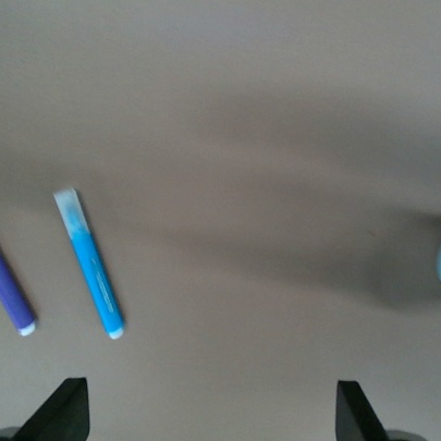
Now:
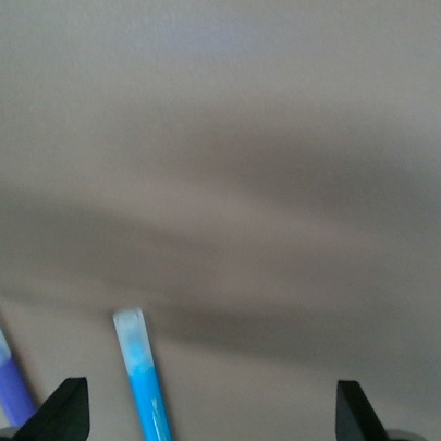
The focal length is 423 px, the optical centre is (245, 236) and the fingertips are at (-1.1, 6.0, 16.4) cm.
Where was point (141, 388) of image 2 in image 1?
[80, 249]
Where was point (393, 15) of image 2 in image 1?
out of view
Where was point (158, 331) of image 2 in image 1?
[89, 205]
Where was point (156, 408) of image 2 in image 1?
[96, 267]
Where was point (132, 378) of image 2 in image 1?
[73, 241]
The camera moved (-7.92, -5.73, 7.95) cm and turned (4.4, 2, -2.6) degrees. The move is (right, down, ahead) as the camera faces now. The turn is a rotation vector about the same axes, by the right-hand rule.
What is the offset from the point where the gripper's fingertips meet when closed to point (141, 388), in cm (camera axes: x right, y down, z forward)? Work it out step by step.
Match in image 1: (80, 249)
Lens distortion: small
Corrected for the turn = (80, 249) rotated by (-4.4, -2, 2.6) degrees = (61, 274)
Shift in y = 274 − 388 = -114 px
Pixels from centre = 274 − 236 = 38 px
Depth = (focal length × move down − pixels from centre × move ahead) ÷ shift = (423 × (-5.73) − 38 × 7.95) ÷ (-114) = (-2423.79 − 302.1) ÷ (-114) = -2725.89 ÷ (-114) = 23.9 cm
Right of the camera = (x − centre x) × depth ÷ focal length = (141 − 245) × 23.9 ÷ 423 = -5.9 cm
Down from the camera = (y − centre y) × depth ÷ focal length = (388 − 236) × 23.9 ÷ 423 = 8.6 cm
Offset = (right, down, depth) − fingertips = (-5.9, 8.6, 23.9) − (-1.1, 6.0, 16.4) = (-4.8, 2.6, 7.5) cm
Between the fingers? no
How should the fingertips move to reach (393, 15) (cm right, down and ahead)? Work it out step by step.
Match in image 1: out of view, so can't triangulate
Depth by eye ≈ 17.2 cm
Right of the camera = (x − centre x) × depth ÷ focal length = (393 − 245) × 17.2 ÷ 423 = 6.0 cm
Down from the camera = (y − centre y) × depth ÷ focal length = (15 − 236) × 17.2 ÷ 423 = -9.0 cm
Offset = (right, down, depth) − fingertips = (6.0, -9.0, 17.2) − (-1.1, 6.0, 16.4) = (7.1, -15.0, 0.8) cm
Between the fingers? no
